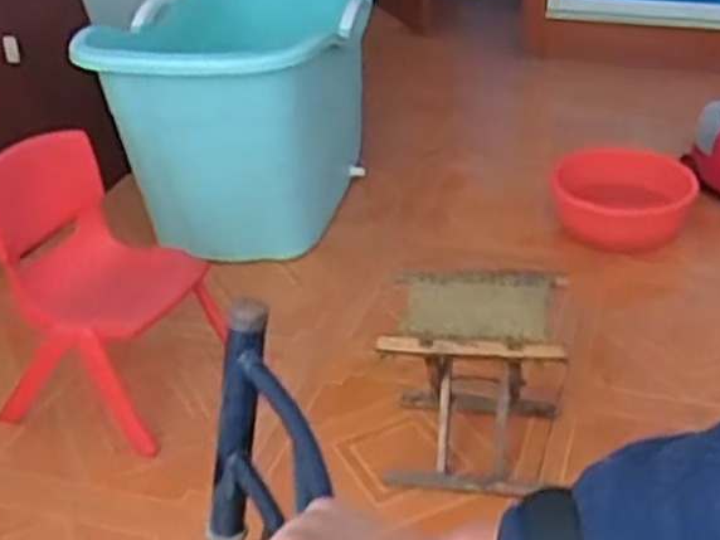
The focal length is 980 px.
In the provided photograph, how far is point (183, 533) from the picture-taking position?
158.4cm

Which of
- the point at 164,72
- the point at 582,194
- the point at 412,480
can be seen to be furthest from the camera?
the point at 582,194

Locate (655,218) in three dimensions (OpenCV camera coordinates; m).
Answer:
(0.679, -0.118, 2.216)

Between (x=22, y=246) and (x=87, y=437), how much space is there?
14.08 inches

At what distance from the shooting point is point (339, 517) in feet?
1.49

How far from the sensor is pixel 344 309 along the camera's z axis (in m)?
2.13

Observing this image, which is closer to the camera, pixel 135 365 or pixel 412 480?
pixel 412 480

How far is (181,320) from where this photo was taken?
2.11 meters

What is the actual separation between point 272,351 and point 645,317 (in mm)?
792

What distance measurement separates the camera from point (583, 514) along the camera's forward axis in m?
0.40

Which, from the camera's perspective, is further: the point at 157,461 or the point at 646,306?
the point at 646,306

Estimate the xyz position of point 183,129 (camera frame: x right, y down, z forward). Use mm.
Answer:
(-373, -300, 2124)

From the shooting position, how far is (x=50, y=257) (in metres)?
1.78

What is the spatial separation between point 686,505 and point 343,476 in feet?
4.28

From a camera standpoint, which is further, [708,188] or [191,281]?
[708,188]

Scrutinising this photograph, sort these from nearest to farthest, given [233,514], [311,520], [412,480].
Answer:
1. [311,520]
2. [233,514]
3. [412,480]

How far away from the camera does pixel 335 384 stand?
77.31 inches

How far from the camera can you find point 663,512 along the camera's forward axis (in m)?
0.38

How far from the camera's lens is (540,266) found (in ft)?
7.26

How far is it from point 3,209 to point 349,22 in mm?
910

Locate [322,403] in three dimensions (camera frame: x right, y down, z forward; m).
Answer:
(-0.066, 0.248, 1.846)

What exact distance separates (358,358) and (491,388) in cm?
38.8

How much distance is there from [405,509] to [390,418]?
8.18 inches
